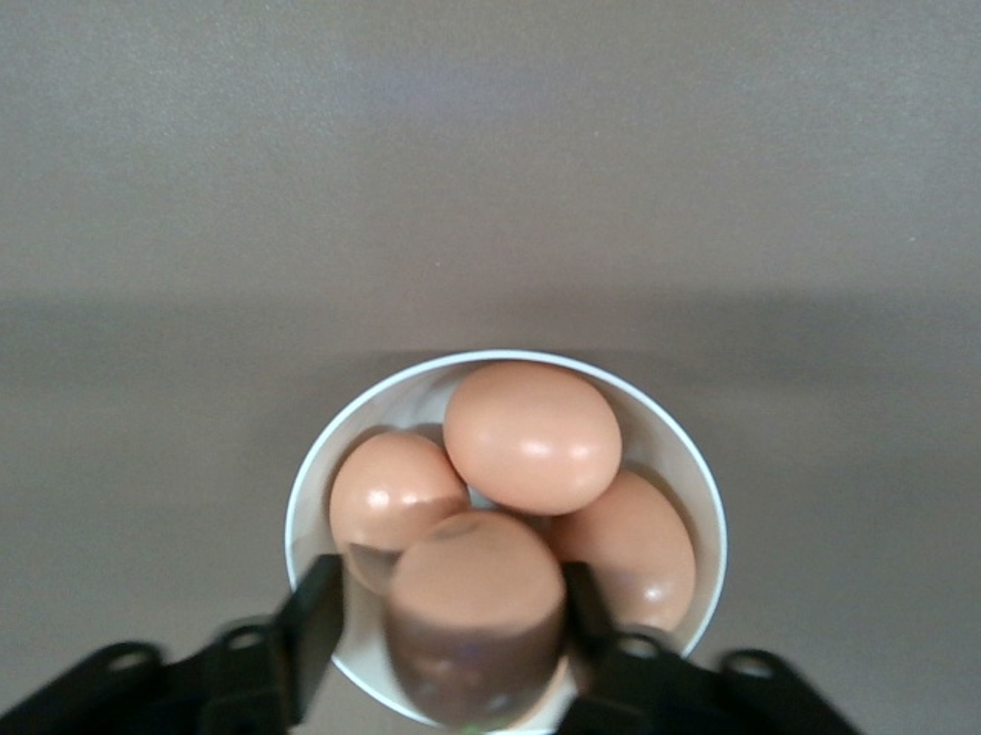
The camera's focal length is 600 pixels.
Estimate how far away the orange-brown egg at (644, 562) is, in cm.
15.2
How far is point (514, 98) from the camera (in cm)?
16.9
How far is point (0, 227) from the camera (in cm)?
18.3
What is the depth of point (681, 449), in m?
0.151
